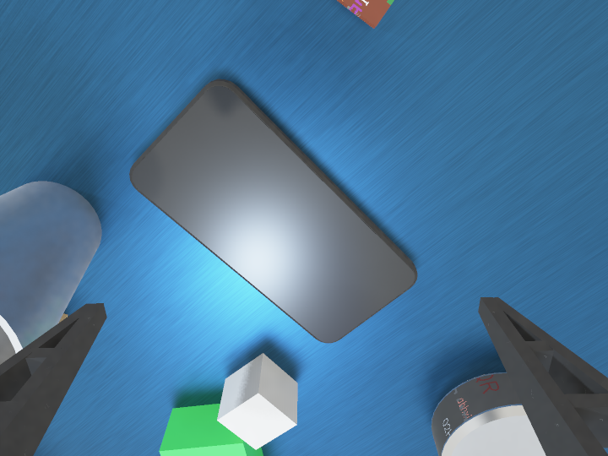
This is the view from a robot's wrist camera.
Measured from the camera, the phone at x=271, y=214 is 0.251m away.
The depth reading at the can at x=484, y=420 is 0.283m.
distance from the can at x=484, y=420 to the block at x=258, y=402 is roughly 0.133m
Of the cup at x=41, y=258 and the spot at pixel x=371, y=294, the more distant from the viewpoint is the spot at pixel x=371, y=294.
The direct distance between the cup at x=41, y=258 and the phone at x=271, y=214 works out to 0.108m.
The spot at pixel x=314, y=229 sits 0.255m from the camera.
